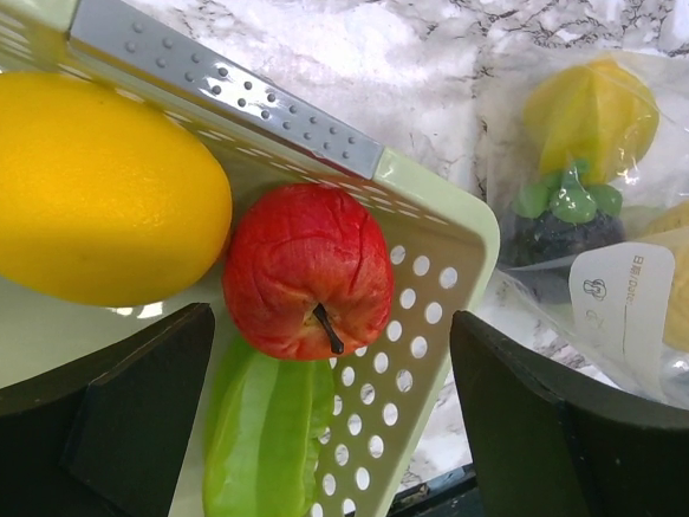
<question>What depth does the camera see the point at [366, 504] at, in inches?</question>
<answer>Seen from the camera, the point at [366, 504] lies at a depth of 7.2 in.</answer>
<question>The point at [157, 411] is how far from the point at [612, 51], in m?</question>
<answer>The vector from the point at [612, 51] to the point at [157, 411] has a length of 0.333 m.</answer>
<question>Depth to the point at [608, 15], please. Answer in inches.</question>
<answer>The point at [608, 15] lies at roughly 11.2 in from the camera.</answer>
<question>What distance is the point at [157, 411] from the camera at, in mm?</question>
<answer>Relative to the camera, the point at [157, 411] sits at a depth of 108 mm.</answer>
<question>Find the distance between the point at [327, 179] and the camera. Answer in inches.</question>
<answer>Relative to the camera, the point at [327, 179] sits at a depth of 6.5 in.</answer>
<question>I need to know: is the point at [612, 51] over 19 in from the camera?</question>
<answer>No.</answer>
